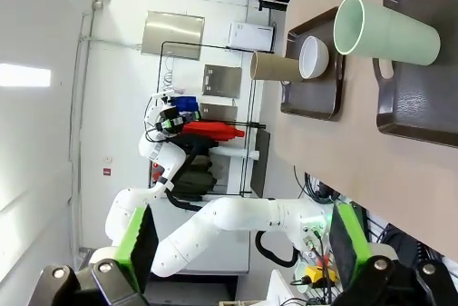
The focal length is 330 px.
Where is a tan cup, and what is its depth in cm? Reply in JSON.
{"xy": [267, 66], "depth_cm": 95.1}
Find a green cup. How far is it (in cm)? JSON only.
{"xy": [370, 30], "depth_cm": 40.1}
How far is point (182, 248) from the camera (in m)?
0.926
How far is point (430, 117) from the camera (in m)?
0.462
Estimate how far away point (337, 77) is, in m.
0.763
